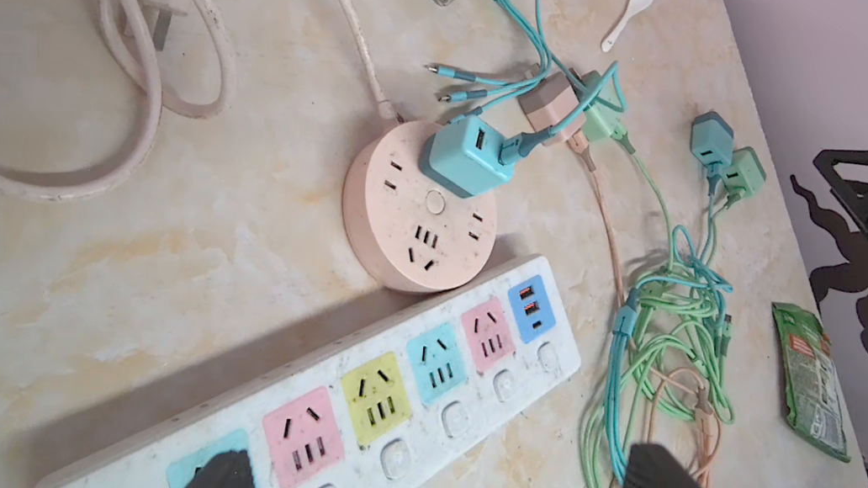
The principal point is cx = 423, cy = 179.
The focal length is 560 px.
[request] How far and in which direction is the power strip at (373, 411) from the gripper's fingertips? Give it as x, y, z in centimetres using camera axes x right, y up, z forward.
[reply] (-3.1, -6.9, 19.5)
